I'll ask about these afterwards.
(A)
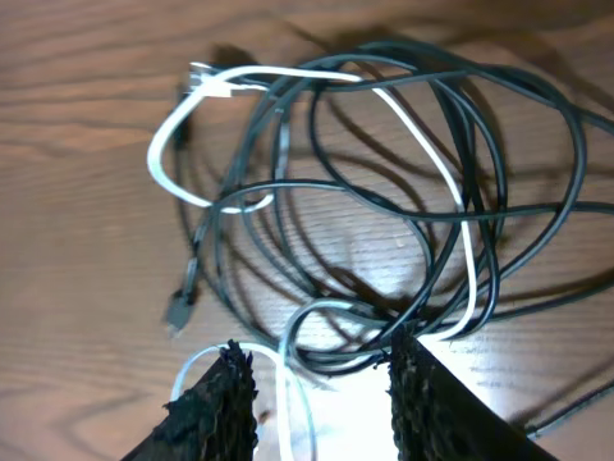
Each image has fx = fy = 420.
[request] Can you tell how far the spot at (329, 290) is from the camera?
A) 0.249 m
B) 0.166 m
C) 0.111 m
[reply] A)
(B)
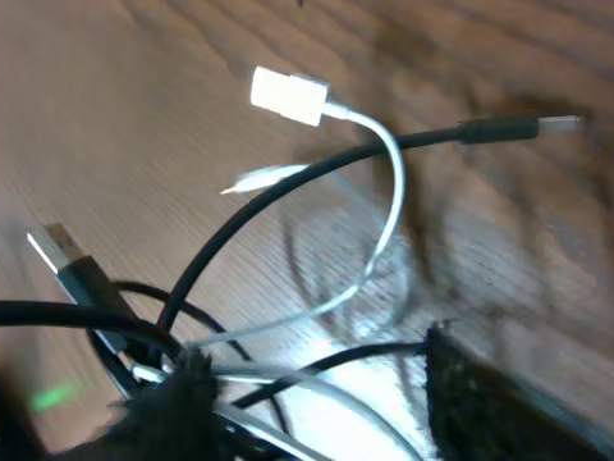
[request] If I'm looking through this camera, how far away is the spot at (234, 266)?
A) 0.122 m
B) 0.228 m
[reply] B)
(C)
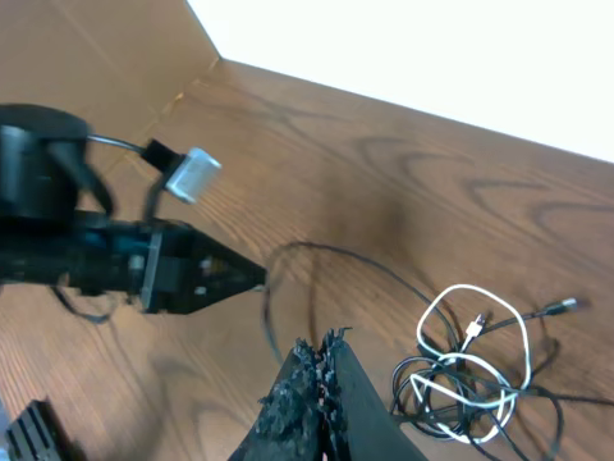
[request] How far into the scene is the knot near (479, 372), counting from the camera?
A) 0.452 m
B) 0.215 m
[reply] A)
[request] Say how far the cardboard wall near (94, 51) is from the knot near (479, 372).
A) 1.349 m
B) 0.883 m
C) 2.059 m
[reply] B)
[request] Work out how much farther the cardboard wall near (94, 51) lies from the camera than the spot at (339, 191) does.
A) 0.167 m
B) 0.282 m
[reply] A)
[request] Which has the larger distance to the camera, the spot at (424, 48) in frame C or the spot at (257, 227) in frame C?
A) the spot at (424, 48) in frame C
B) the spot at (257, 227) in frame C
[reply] B)
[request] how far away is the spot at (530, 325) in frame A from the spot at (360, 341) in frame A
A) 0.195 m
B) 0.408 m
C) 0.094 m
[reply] C)
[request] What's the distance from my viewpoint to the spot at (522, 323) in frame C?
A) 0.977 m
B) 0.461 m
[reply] B)
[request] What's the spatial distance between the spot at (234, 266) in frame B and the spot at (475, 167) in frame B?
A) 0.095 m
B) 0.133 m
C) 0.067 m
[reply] B)
